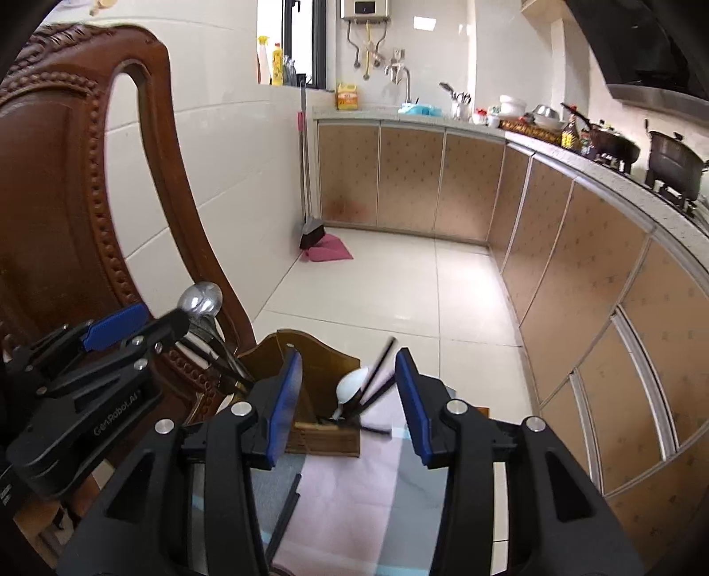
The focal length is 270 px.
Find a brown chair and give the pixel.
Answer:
(66, 200)

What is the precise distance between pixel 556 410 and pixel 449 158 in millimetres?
1379

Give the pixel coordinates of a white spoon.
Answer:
[350,388]

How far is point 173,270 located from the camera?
65.0cm

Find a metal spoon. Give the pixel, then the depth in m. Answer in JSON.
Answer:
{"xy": [200, 298], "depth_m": 0.286}

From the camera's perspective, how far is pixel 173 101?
472 millimetres

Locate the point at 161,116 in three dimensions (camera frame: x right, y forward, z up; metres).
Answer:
(-0.220, 0.210, 0.200)

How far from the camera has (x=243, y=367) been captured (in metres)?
0.289

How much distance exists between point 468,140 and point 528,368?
4.046 ft

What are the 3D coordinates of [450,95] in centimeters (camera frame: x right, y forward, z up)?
(68.9, 144.7, 134.7)

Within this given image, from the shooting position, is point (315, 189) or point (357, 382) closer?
point (357, 382)

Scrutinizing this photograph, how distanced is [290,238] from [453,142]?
1.072 metres

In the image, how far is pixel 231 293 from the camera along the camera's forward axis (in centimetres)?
36.9

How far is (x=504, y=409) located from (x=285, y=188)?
1306 mm

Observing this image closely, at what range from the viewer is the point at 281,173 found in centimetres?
113.8

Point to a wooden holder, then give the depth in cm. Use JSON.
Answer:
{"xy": [319, 399], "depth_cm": 30.8}

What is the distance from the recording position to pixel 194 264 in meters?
0.304

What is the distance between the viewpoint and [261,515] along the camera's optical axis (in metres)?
0.257

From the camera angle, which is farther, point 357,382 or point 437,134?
point 437,134

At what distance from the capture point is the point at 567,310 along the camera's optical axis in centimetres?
66.7

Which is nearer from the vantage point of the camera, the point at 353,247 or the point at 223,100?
the point at 223,100
